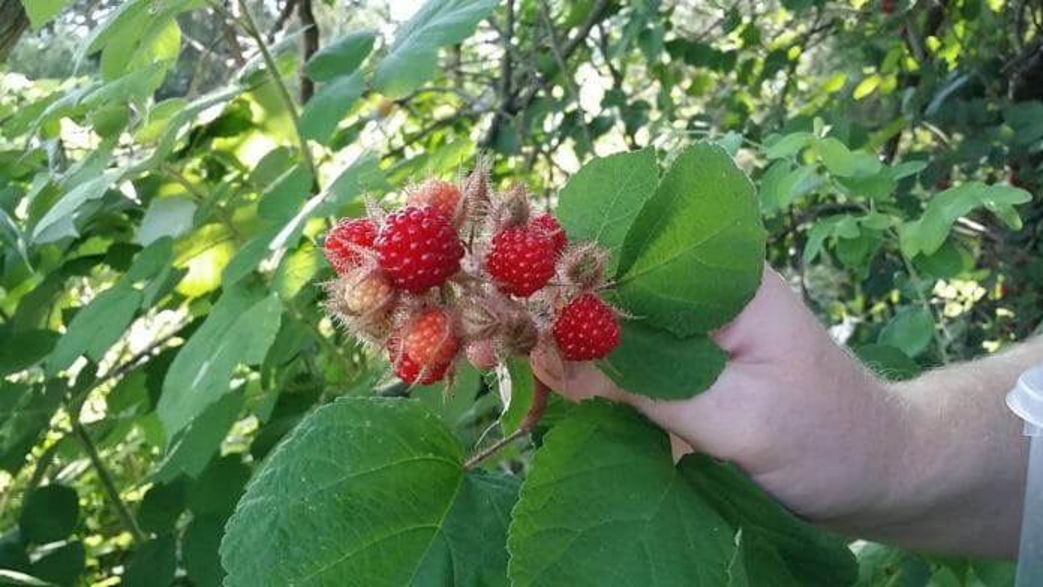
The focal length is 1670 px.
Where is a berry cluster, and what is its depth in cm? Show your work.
Pixel: (466, 279)
Edges: (331, 264), (613, 312)
Apparent span = √((613 − 331)² + (312 − 264)²) = 286 px
True span ≈ 5.0 cm
Distance from the camera = focal length × true span / apparent span = 1670 × 5.0 / 286 = 29.2 cm
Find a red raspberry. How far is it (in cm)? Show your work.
Pixel: (418, 249)
Edges: (387, 219), (448, 277)
Apparent span = √((448 − 387)² + (277 − 219)²) = 84 px
True span ≈ 1.4 cm
Distance from the camera = focal length × true span / apparent span = 1670 × 1.4 / 84 = 27.8 cm
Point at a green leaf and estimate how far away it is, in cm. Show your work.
Pixel: (694, 246)
Edges: (669, 330), (723, 150)
Apparent span = √((723 − 669)² + (330 − 150)²) = 188 px
True span ≈ 3.4 cm
Distance from the camera = focal length × true span / apparent span = 1670 × 3.4 / 188 = 30.2 cm
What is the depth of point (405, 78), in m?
0.45
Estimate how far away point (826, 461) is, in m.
0.33
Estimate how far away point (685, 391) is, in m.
0.30
